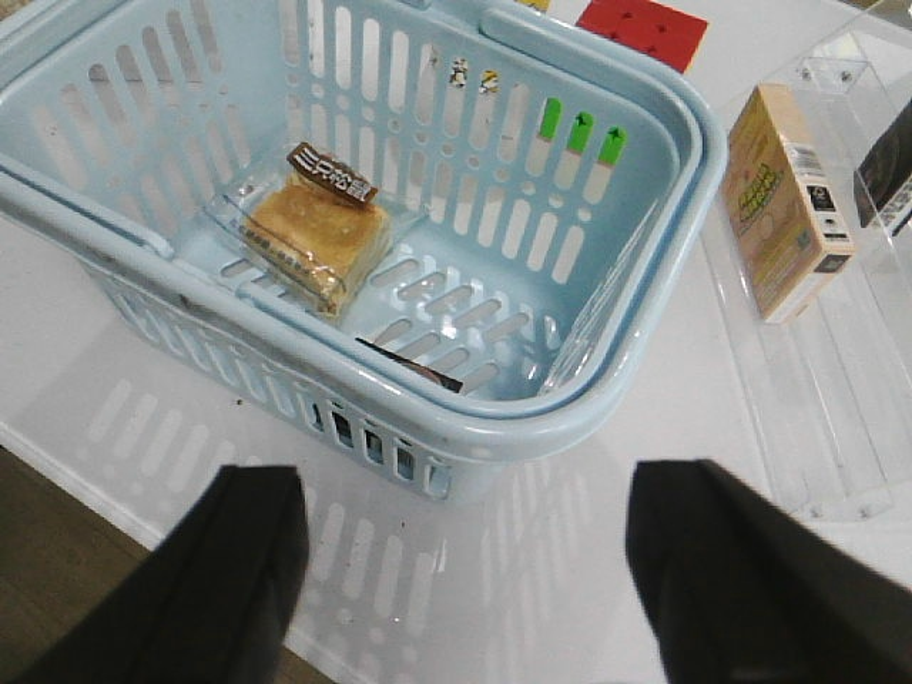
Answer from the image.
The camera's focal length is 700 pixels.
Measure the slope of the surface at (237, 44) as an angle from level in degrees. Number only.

85

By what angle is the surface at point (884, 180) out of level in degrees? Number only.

90

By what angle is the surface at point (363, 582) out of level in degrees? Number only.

0

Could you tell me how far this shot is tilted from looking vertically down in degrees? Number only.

31

